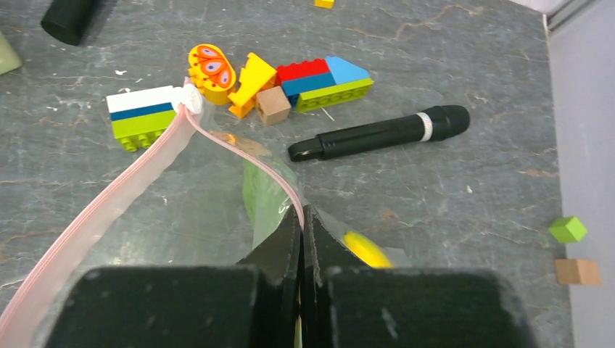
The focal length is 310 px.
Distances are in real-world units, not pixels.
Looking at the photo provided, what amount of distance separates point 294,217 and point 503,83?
501 millimetres

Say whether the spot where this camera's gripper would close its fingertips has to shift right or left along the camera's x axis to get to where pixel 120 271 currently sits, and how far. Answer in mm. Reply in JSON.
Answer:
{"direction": "left", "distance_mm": 19}

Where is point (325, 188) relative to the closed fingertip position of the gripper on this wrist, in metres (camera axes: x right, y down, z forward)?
(0.025, -0.002, 0.218)

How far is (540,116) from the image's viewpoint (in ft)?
1.569

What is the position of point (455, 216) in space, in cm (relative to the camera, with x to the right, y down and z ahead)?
(18.9, 5.2, 39.3)

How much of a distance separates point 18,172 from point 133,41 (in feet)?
0.611

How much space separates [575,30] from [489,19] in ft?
0.526

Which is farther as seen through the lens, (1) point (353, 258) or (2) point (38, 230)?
(2) point (38, 230)

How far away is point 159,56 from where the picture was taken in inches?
14.60

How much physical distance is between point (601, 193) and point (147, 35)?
0.629 metres

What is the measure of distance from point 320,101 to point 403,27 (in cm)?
20.7

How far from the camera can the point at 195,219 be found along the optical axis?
0.331 meters

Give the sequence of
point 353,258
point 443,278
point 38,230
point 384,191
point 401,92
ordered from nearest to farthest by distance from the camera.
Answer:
1. point 443,278
2. point 353,258
3. point 38,230
4. point 384,191
5. point 401,92

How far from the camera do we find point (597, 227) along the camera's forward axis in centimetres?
41.9

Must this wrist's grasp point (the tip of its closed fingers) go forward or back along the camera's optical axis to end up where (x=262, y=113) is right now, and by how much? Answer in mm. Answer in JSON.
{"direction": "forward", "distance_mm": 208}

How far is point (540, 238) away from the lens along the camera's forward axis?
1.351 feet

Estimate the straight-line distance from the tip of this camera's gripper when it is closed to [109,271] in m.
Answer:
0.117

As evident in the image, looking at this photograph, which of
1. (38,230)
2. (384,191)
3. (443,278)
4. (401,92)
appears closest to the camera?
(443,278)

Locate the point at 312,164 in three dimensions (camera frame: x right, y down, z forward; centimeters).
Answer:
(0.7, -1.2, 37.2)

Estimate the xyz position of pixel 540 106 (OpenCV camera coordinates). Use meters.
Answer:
(0.366, -0.108, 0.485)

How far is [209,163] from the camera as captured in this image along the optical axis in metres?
0.352

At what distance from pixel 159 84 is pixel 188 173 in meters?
0.112

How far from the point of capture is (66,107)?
331mm

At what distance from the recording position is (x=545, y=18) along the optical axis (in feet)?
1.816

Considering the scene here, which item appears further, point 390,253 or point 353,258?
point 390,253

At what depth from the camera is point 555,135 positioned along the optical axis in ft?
1.555
